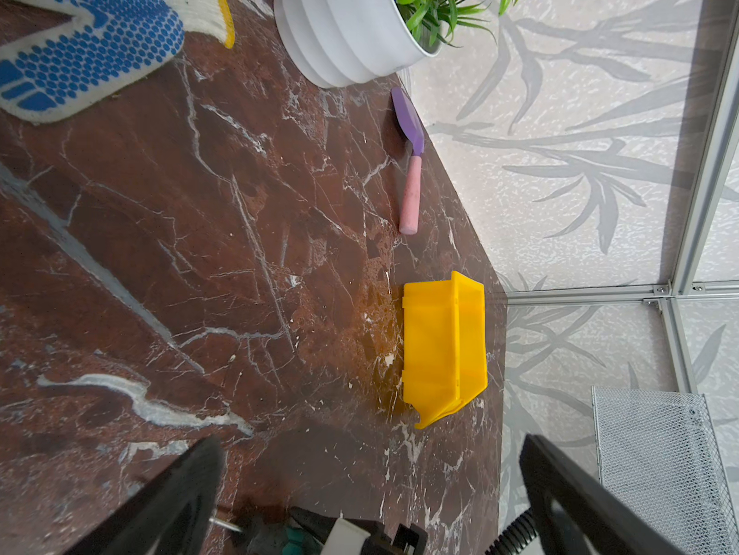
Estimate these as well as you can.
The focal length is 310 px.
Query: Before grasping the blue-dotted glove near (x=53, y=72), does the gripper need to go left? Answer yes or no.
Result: yes
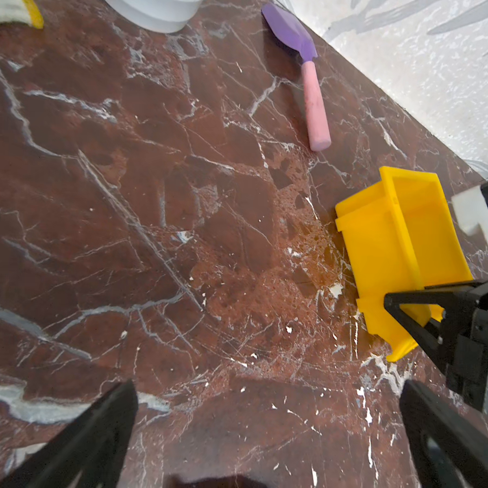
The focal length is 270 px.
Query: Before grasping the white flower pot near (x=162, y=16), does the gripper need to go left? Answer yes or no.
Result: yes
